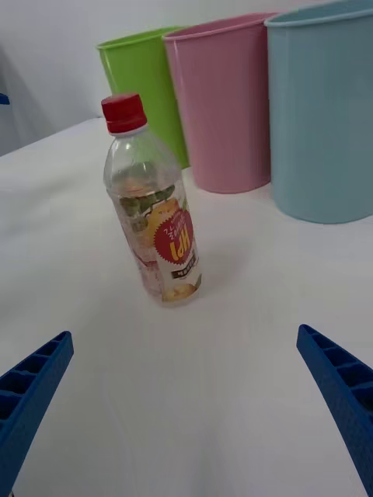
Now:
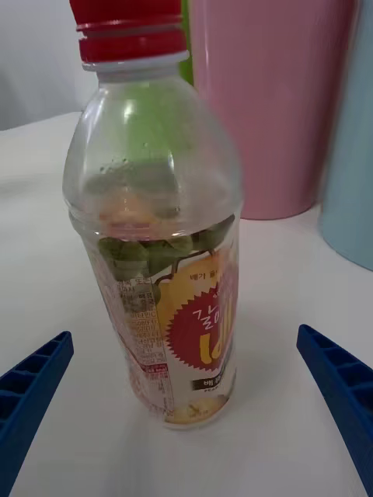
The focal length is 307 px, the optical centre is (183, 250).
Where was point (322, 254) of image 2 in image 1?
[271, 212]
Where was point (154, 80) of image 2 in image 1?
[135, 136]
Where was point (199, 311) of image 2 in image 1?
[166, 229]
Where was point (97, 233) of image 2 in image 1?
[118, 196]
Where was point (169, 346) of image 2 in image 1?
[156, 250]
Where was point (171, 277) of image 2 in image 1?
[150, 213]
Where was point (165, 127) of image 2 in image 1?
[141, 152]
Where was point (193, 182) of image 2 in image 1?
[153, 172]
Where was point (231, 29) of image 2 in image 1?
[193, 71]
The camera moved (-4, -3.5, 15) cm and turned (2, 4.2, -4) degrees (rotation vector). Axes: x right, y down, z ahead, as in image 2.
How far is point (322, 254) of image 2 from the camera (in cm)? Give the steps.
Match in image 1: (271, 212)
Lens distortion: small
Without the rotation = (271, 212) rotated by (-2, -4.2, 4) degrees = (249, 229)
Shift in x = 249 - 322 = -73 px
Pixels from centre = 249 - 183 = 66 px
Depth = (focal length * move right - pixels from centre * move ahead) / shift = (307 * (-4) - 66 * 15) / (-73) = (-1228 - 990) / (-73) = -2218 / (-73) = 30.4 cm
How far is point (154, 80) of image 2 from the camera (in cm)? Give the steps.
Match in image 1: (135, 136)
Lens distortion: small
Without the rotation = (135, 136) rotated by (-2, -4.2, 4) degrees = (120, 143)
Shift in y = 143 - 80 = 63 px
Pixels from centre = 143 - 250 = -107 px
Depth = (focal length * move down - pixels from centre * move ahead) / shift = (307 * (-3.5) - (-107) * 15) / 63 = (-1074.5 - (-1605)) / 63 = 530.5 / 63 = 8.4 cm
